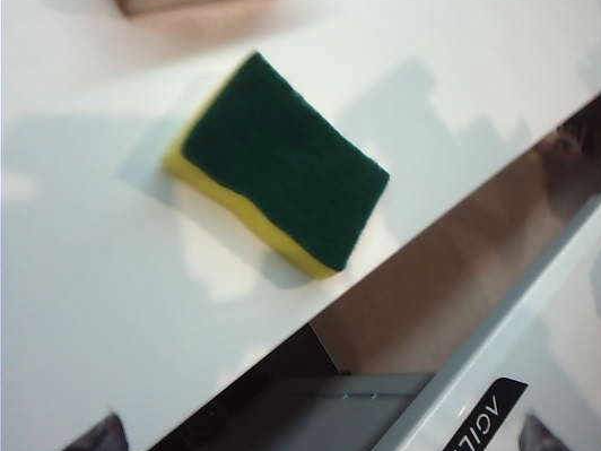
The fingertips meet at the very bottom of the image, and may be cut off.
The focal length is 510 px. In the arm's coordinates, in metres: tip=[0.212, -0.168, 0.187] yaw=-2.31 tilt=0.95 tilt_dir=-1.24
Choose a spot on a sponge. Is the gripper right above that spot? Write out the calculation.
Sponge: at (282, 159)
Spot straight below the gripper: (135, 397)
Gap right in the image ≈ 0.046 m
Gap up in the image ≈ 0.113 m
Image right, in the arm's axes = (cos(yaw), sin(yaw)) = (cos(-2.31), sin(-2.31)) = (-0.674, -0.739)
Image up, in the arm's axes = (-sin(yaw), cos(yaw)) = (0.739, -0.674)
Move = gap right · image right + gap up · image up = 0.046 · (-0.674, -0.739) + 0.113 · (0.739, -0.674) = (0.053, -0.110) m
Target = tip + move = (0.212, -0.168) + (0.053, -0.110) = (0.265, -0.278) m
Distance to move = √(0.053² + (-0.110)²) = 0.122 m
Lined up (within 0.02 m)? 0.122 ≥ 0.02, so no
